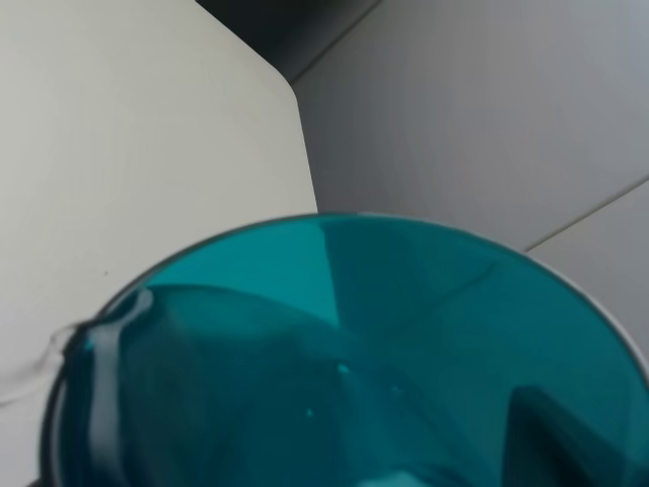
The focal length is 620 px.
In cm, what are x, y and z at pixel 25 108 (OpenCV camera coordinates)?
(-14.9, -6.8, 30.9)

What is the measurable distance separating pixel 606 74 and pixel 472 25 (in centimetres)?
14.0

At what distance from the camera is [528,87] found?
489mm

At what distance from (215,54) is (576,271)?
0.32 metres

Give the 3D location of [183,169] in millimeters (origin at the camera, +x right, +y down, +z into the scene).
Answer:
(-87, -46, 377)

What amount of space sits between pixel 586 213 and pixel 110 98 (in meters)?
0.32

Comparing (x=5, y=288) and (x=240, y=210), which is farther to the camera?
(x=240, y=210)

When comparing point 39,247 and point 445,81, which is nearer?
point 39,247

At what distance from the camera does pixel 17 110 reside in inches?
11.96

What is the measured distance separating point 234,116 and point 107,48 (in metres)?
0.10

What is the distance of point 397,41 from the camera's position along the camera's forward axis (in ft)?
1.98

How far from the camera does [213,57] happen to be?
19.10 inches

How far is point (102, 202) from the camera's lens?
0.31 m

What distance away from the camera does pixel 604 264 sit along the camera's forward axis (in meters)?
0.41

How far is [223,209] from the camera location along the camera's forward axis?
0.39 meters

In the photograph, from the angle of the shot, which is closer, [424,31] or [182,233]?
[182,233]

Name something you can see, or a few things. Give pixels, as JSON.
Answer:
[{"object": "teal cup", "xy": [335, 355]}]

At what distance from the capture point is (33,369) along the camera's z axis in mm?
241
